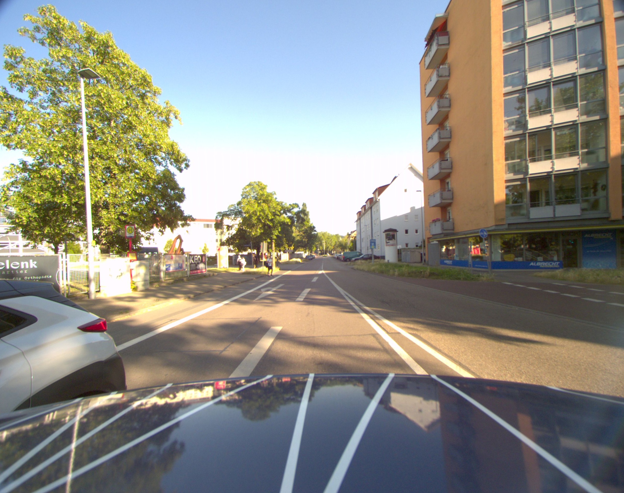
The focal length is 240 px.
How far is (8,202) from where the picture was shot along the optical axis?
1139cm

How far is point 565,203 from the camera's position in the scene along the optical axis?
46.3 ft

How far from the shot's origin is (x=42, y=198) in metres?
10.5

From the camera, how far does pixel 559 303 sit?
763 cm

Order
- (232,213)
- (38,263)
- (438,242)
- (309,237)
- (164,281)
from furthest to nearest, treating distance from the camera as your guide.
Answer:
(309,237) → (232,213) → (438,242) → (164,281) → (38,263)

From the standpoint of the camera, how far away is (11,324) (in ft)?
4.60

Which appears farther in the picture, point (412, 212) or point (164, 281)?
point (412, 212)

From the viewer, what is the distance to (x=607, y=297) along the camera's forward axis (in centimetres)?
810

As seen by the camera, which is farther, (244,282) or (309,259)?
(309,259)

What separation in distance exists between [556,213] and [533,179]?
240 cm

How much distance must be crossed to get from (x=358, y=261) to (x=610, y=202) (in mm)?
22515

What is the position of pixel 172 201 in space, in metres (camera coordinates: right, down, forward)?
(-7.74, -2.46, 13.18)

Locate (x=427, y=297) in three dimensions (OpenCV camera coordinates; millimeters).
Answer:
(4436, 1993, 9018)

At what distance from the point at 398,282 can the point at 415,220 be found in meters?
38.0

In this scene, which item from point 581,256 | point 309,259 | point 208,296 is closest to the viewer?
point 208,296

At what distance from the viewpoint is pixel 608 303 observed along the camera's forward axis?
7.36 meters

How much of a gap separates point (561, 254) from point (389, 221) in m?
33.0

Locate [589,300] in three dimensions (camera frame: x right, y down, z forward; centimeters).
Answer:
(915, 180, 775)

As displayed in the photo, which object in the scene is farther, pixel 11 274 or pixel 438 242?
pixel 438 242

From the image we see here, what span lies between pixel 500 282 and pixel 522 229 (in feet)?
17.2

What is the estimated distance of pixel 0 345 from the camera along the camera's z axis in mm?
1325

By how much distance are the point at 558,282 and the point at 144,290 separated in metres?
20.2

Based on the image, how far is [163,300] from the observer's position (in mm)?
9420
